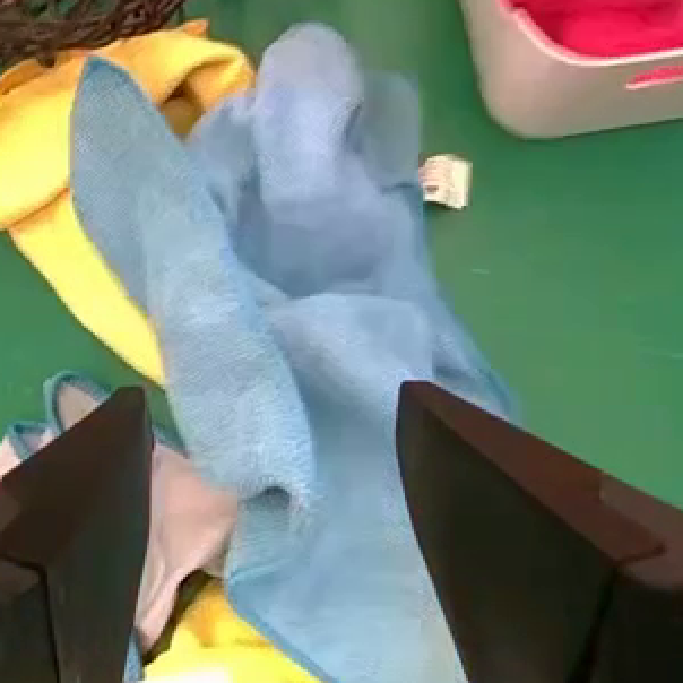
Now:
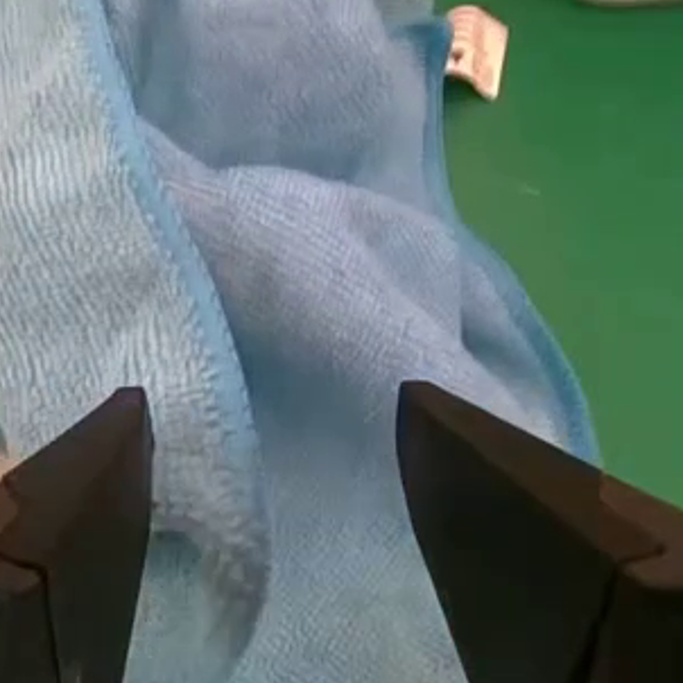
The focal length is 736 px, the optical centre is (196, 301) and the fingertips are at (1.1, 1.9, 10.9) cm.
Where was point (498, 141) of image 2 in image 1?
[467, 235]
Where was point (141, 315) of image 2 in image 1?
[255, 383]
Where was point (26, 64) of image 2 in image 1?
[183, 246]
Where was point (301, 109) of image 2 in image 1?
[335, 248]
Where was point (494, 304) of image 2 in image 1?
[453, 350]
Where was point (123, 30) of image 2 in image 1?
[230, 214]
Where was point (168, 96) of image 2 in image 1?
[258, 247]
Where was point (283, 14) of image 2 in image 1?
[321, 201]
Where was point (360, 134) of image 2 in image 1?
[373, 253]
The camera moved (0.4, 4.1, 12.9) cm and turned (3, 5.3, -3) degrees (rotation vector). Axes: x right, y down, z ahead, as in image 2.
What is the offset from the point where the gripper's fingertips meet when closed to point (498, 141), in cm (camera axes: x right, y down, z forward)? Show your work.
Match in image 1: (467, 235)
Lens distortion: small
With the camera's turn undone = (467, 235) rotated by (-3, -5.3, 3) degrees = (393, 287)
Disparity in y = 287 - 141 = 146 px
Pixels from centre = 287 - 301 = -14 px
Depth = (focal length * move down - pixels from centre * move ahead) / disparity = (736 * 4.1 - (-14) * 12.9) / 146 = (3017.6 - (-180.6)) / 146 = 3198.2 / 146 = 21.9 cm
Right of the camera = (x - centre x) * depth / focal length = (498 - 196) * 21.9 / 736 = 9.0 cm
Down from the camera = (y - centre y) * depth / focal length = (141 - 301) * 21.9 / 736 = -4.8 cm
From the fingertips = (right, down, depth) - fingertips = (9.0, -4.8, 21.9) - (1.1, 1.9, 10.9) = (7.9, -6.7, 11.0) cm
Between the fingers? no
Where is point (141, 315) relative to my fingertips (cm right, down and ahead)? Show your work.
Match in image 1: (255, 383)
Lens distortion: small
With the camera's turn undone = (255, 383) rotated by (-3, -5.3, 3) degrees = (182, 423)
Disparity in y = 423 - 315 = 108 px
Pixels from centre = 423 - 301 = 122 px
Depth = (focal length * move down - pixels from centre * move ahead) / disparity = (736 * 4.1 - 122 * 12.9) / 108 = (3017.6 - 1573.8) / 108 = 1443.8 / 108 = 13.4 cm
Right of the camera = (x - centre x) * depth / focal length = (141 - 196) * 13.4 / 736 = -1.0 cm
Down from the camera = (y - centre y) * depth / focal length = (315 - 301) * 13.4 / 736 = 0.3 cm
From the fingertips = (right, down, depth) - fingertips = (-1.0, 0.3, 13.4) - (1.1, 1.9, 10.9) = (-2.1, -1.6, 2.5) cm
Between the fingers? no
